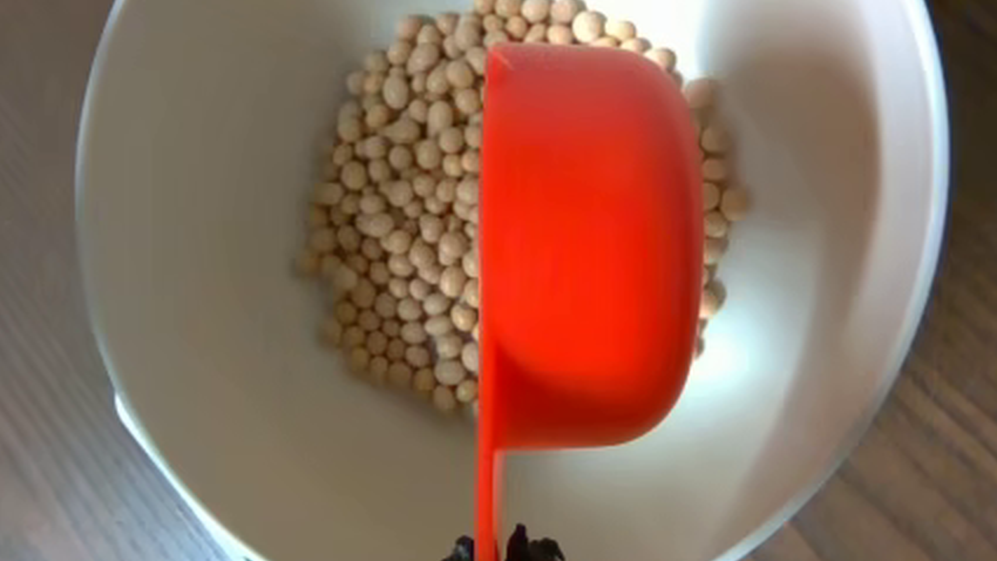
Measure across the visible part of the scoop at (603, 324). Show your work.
Actual span ≈ 2.7 cm
Edge pixels: (482, 323), (695, 326)
Span in pixels = √((695 − 482)² + (326 − 323)²) = 213 px
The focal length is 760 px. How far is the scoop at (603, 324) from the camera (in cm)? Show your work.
Depth = focal length × actual span / span in pixels = 760 × 2.7 / 213 = 9.6 cm
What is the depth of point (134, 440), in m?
0.289
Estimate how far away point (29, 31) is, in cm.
29.5
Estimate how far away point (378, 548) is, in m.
0.165
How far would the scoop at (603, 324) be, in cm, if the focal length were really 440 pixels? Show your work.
Depth = focal length × actual span / span in pixels = 440 × 2.7 / 213 = 5.6 cm
